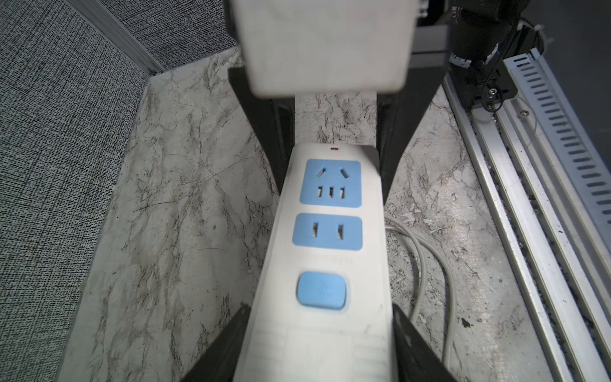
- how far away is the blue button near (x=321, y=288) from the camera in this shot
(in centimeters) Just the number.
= 8.2
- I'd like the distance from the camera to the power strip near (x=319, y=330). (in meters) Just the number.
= 0.074
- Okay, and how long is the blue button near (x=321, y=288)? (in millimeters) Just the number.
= 19
